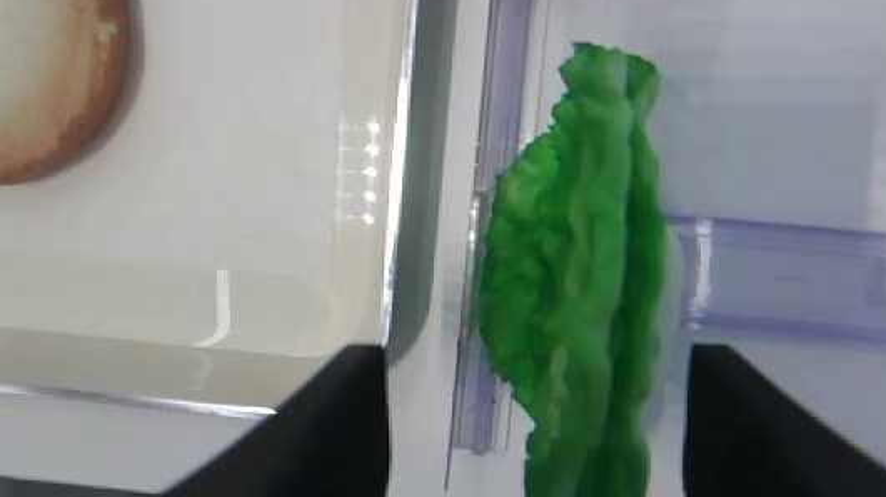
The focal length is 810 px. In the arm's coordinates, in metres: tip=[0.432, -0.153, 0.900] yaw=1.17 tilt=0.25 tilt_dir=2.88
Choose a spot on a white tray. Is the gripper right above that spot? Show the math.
White tray: pixel (224, 230)
Going straight down, the gripper lands at: (535, 397)
Gap right in the picture ~ -0.096 m
Gap up in the picture ~ 0.009 m
Picture right, in the arm's axes = (cos(yaw), sin(yaw)) = (cos(1.17), sin(1.17)) = (0.390, 0.921)
Picture up, in the arm's axes = (-sin(yaw), cos(yaw)) = (-0.921, 0.390)
Move = gap right * picture right + gap up * picture up = -0.096 * (0.390, 0.921) + 0.009 * (-0.921, 0.390) = (-0.046, -0.085) m
New position = tip + move = (0.432, -0.153) + (-0.046, -0.085) = (0.386, -0.238) m
Length of the move = sqrt((-0.046)**2 + (-0.085)**2) = 0.097 m
Lined up (within 0.02 m)? 0.097 >= 0.02, so no
